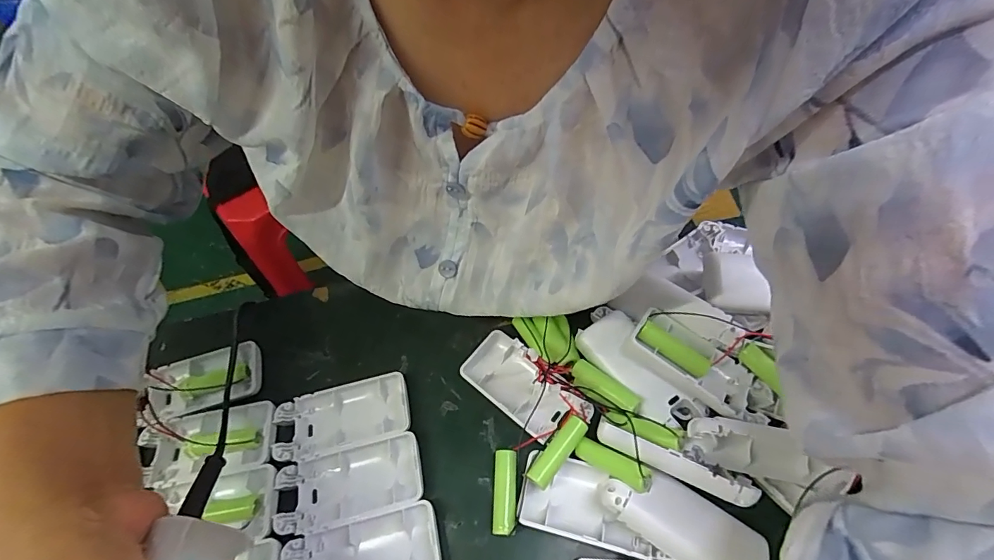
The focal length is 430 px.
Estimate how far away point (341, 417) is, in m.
0.307
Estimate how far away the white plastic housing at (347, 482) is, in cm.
28.7
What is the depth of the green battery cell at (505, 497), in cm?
28.3
